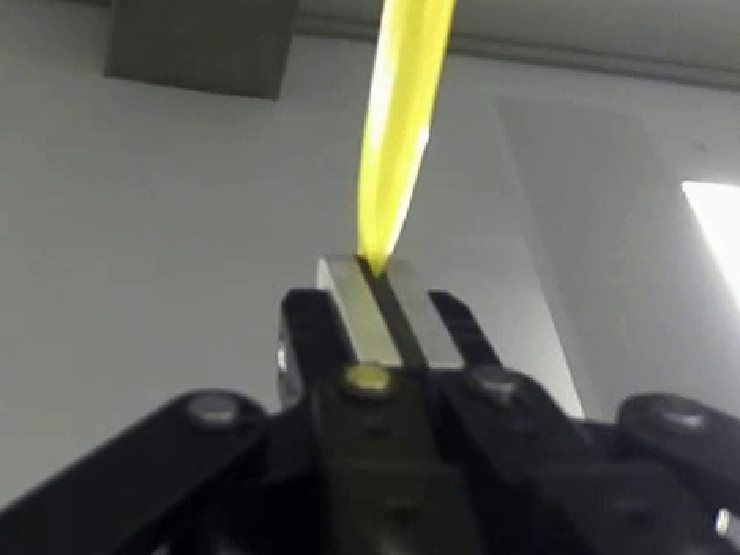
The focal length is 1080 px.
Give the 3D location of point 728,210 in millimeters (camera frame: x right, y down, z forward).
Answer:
(866, -175, 2906)

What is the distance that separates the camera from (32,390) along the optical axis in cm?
195.8

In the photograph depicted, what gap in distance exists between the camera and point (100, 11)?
3586mm

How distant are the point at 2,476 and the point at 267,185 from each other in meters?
1.27

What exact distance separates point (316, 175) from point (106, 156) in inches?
22.81

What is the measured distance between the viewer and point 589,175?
291.5cm

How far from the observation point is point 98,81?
313.2 centimetres

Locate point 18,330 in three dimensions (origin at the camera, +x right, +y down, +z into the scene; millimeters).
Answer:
(-700, 110, 2087)

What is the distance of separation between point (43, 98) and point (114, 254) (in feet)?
2.62

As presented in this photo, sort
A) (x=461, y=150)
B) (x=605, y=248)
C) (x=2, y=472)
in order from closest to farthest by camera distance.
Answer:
(x=2, y=472) → (x=605, y=248) → (x=461, y=150)

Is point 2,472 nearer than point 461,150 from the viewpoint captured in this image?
Yes

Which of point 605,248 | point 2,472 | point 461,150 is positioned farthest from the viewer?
point 461,150

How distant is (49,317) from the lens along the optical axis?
2.15m

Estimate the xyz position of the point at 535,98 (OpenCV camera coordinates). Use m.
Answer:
(0.478, -0.538, 3.344)

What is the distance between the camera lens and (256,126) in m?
3.12

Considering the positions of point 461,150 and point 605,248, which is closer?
point 605,248

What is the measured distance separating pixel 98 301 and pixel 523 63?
6.869 ft

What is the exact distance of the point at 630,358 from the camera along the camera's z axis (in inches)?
88.59

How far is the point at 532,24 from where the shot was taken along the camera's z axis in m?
3.86

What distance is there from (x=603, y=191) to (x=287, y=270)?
850 millimetres

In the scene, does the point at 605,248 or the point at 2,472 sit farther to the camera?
the point at 605,248

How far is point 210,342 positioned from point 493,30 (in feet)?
6.71

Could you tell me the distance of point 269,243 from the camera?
8.560ft
